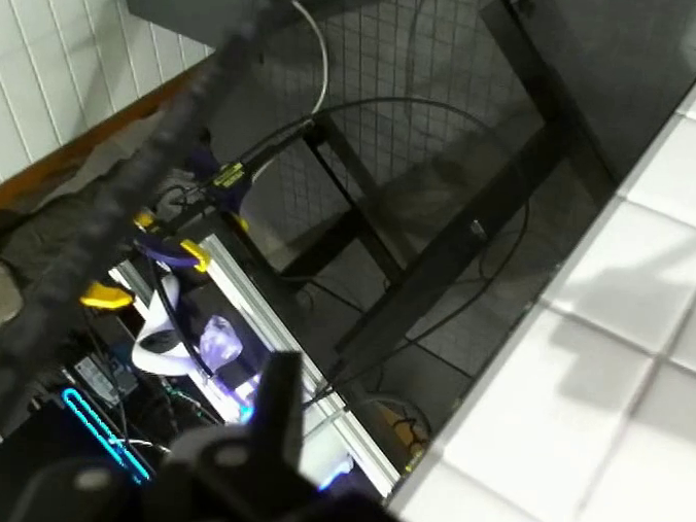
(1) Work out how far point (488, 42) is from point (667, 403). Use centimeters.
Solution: 142.8 centimeters.
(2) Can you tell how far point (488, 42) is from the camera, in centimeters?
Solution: 156.5 centimeters.
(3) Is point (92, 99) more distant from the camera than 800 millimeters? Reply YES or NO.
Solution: YES.
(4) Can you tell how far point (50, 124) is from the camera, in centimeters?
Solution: 165.1 centimeters.
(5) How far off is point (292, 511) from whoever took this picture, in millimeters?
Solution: 95 millimeters.
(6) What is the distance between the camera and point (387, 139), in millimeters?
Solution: 1893 millimeters.
